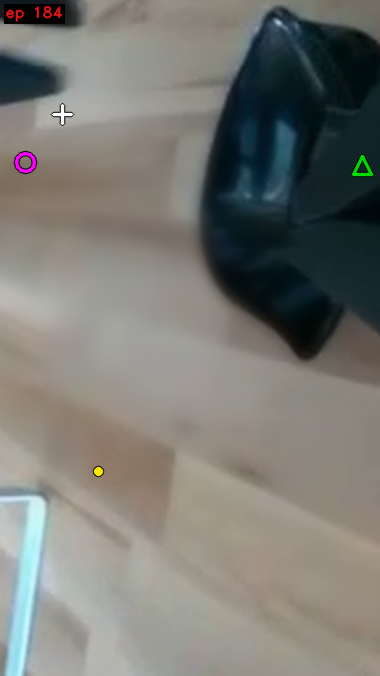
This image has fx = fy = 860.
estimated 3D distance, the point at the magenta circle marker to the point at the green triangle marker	0.427 m
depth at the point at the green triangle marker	0.082 m
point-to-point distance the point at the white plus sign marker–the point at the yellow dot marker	0.190 m
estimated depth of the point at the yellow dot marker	0.395 m
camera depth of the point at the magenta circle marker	0.486 m
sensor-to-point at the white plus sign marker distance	0.451 m
